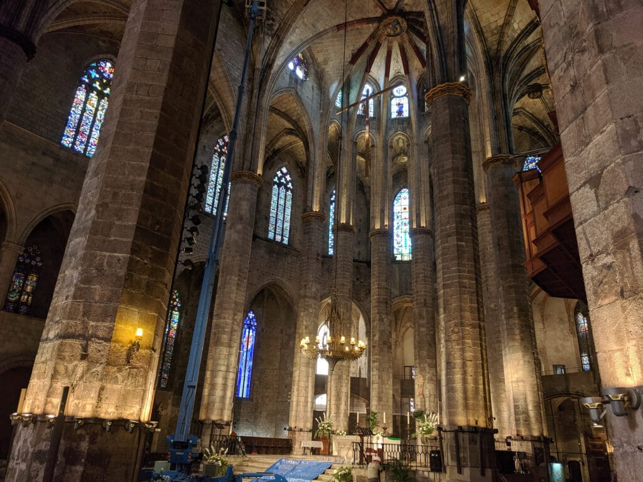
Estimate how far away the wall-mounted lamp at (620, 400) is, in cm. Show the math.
Edges: (603, 395), (641, 395)
Real span ≈ 26.2 cm
Span in the image = 641 − 603 = 38 px
Focal length ≈ 480 px
Distance = focal length × real span ÷ span in the image = 480 × 26.2 ÷ 38 = 330.9 cm
